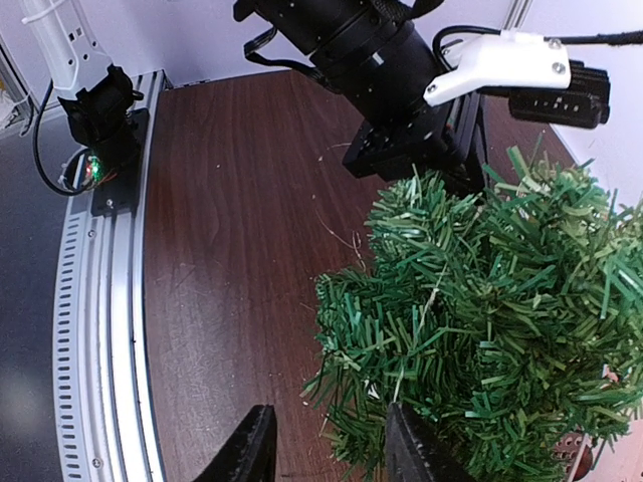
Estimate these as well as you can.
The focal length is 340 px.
- Work out how far the metal rail @ <100, 331> is from the camera's viewpoint.
- Approx. 0.313 metres
- Tell me if point <425, 378> is nearer to the camera than 0.2 metres. Yes or no?
- Yes
- Figure out whether point <514, 398> or point <324, 146> is nearer the camera.
- Point <514, 398>
- Compute the depth of point <224, 135> in camera coordinates.
- Approx. 0.458 metres
- If I drew a straight line from point <147, 209> to the metal rail @ <100, 331>, how long would it be?
- Approx. 0.163 metres
- Are the camera and point <147, 209> separated by more than 0.16 metres? Yes or no?
- Yes
- Give the depth of point <91, 216> relative to the camera.
- Approx. 0.379 metres
- Point <224, 135> is how far from point <91, 216>?
- Approx. 0.219 metres
